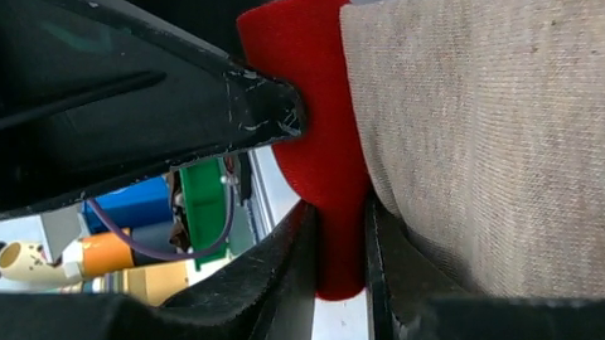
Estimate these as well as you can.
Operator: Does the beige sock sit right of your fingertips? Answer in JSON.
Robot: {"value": true}
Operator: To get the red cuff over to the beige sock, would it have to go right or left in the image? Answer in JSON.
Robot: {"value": "right"}
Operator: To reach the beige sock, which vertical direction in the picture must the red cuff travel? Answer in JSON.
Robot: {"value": "down"}
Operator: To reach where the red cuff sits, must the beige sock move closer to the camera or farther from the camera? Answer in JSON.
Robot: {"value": "farther"}
